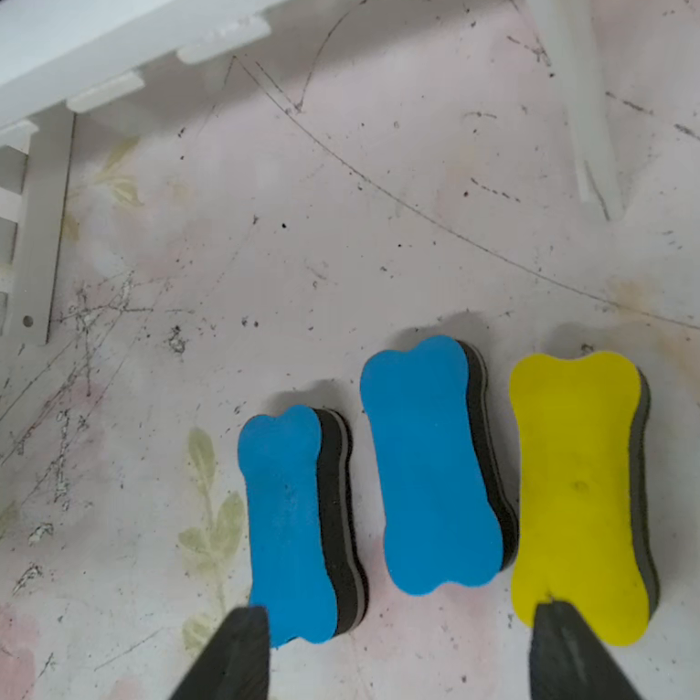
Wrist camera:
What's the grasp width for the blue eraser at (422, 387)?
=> Approx. 0.037 metres.
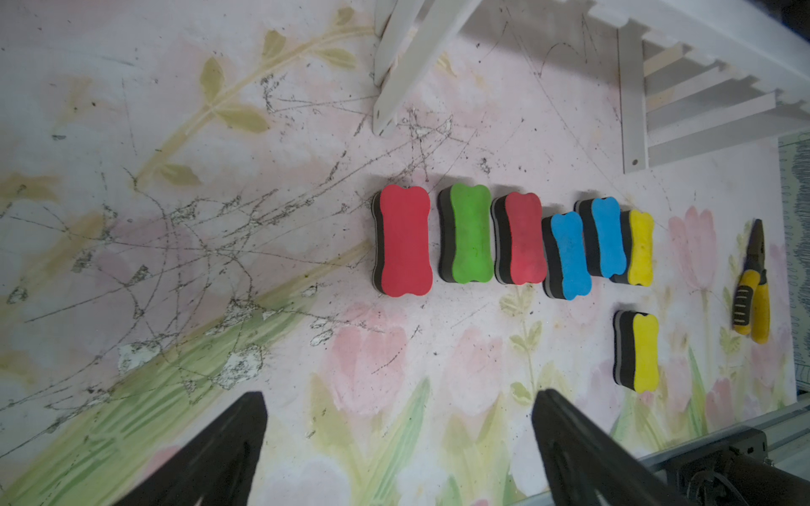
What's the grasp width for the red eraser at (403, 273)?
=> Approx. 0.036 metres.
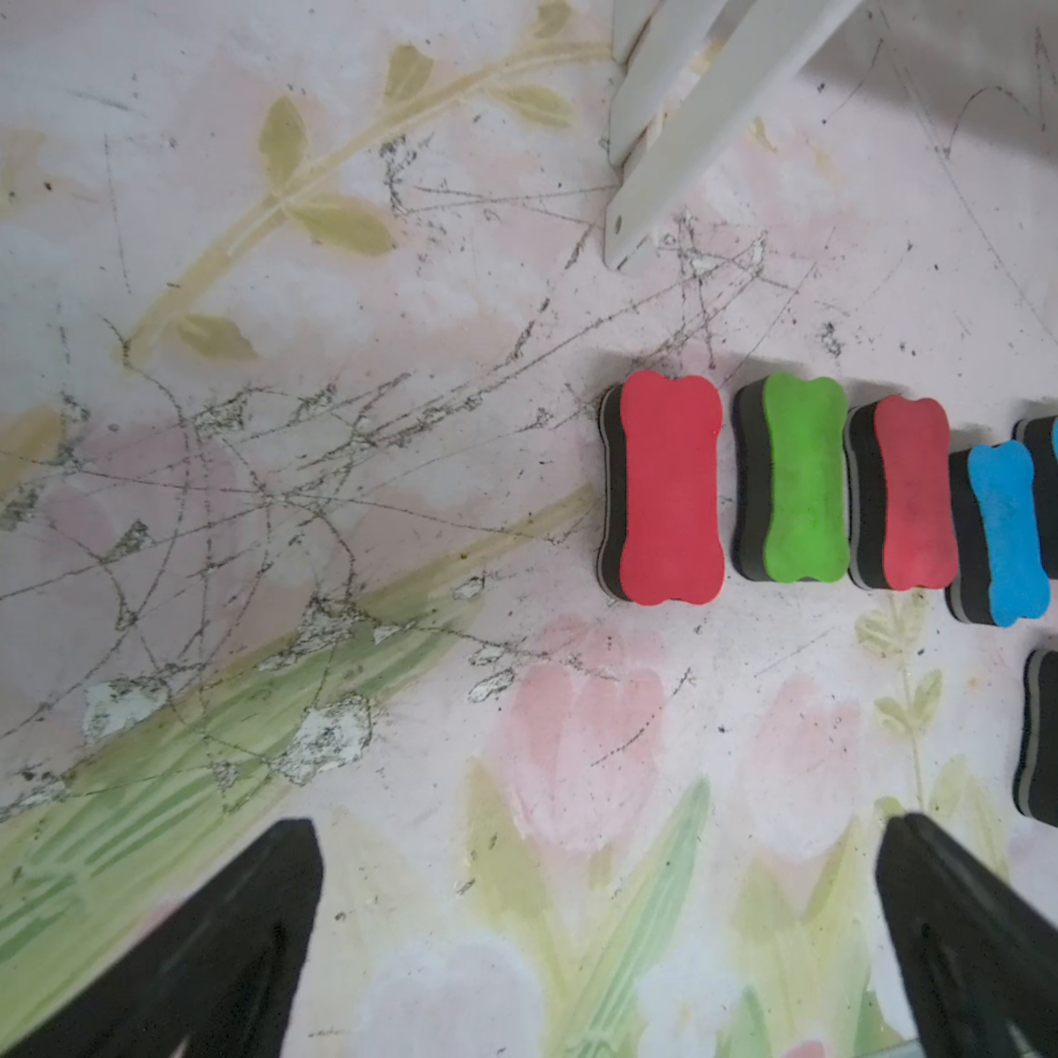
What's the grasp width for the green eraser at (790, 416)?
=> Approx. 0.038 metres.
